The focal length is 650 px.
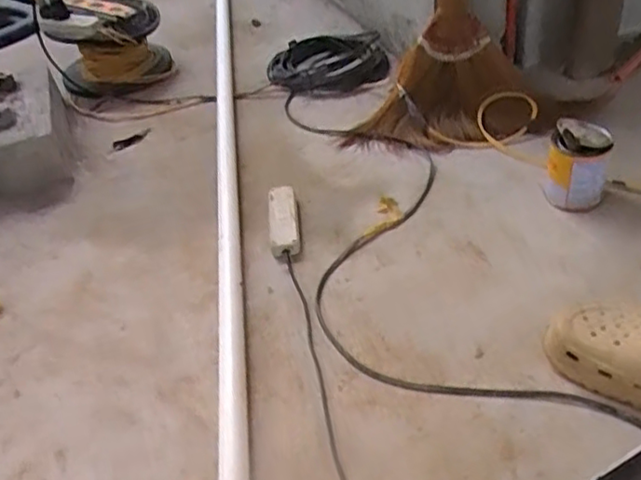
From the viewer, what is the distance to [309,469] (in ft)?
2.283

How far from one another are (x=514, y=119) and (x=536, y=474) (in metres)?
0.707

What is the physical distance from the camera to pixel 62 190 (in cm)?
118.3

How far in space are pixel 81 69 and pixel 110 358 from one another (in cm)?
90.6

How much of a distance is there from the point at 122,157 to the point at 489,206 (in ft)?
2.305

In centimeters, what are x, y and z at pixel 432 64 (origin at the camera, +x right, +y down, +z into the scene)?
(20.5, -32.0, 118.8)

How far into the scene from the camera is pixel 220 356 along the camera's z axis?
0.804 meters

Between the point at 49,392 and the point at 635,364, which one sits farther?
the point at 49,392

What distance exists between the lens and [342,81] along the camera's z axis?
4.445ft

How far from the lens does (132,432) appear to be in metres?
0.754

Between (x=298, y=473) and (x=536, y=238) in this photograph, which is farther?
(x=536, y=238)

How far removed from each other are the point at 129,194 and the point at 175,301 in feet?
1.157

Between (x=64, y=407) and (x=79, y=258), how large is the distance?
0.945 ft

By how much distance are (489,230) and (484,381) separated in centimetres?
27.5

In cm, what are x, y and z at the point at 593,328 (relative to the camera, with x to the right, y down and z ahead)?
(30.7, 10.0, 72.8)

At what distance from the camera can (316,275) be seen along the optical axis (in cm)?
92.1

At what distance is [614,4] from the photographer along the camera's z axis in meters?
1.230

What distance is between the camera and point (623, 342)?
0.705 metres

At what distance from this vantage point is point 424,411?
741 millimetres

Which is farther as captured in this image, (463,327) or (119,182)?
(119,182)

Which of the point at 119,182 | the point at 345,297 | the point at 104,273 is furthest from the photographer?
the point at 119,182

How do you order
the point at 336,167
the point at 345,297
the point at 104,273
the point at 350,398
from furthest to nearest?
the point at 336,167
the point at 104,273
the point at 345,297
the point at 350,398

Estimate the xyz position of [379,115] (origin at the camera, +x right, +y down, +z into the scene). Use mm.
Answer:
(110, -230, 1208)
